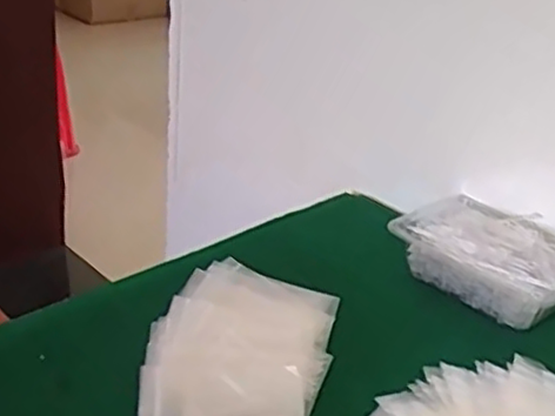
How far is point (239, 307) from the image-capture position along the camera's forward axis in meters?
0.664

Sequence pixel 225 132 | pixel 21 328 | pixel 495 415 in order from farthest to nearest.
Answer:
1. pixel 225 132
2. pixel 21 328
3. pixel 495 415

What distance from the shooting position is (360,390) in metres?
0.601

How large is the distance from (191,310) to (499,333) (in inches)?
11.11

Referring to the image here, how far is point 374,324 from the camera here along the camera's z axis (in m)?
0.694

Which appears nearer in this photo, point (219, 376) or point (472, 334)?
point (219, 376)

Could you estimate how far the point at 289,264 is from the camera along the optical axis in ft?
2.548

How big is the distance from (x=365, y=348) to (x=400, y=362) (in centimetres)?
3.2

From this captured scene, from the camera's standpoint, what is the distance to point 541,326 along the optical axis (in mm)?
721

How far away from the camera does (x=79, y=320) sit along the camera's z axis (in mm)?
633

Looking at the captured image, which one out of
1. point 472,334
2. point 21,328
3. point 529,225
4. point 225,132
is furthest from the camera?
point 225,132

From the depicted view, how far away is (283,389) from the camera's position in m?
0.591

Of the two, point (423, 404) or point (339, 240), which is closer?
point (423, 404)

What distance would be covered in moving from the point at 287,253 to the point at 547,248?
0.250m

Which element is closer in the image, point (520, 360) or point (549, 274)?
point (520, 360)

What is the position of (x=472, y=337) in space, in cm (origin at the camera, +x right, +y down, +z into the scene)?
(17.2, 11.5, 69.7)

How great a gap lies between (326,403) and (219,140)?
0.582 meters

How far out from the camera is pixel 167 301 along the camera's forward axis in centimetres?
66.1

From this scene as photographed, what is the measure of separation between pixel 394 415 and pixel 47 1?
1.538 metres

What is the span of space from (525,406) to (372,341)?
13.7cm

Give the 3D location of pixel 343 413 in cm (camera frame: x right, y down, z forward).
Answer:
(4.9, 15.3, 58.5)

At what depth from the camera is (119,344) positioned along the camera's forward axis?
60.9cm

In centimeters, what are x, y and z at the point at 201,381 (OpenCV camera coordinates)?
(-5.7, 13.0, 58.8)
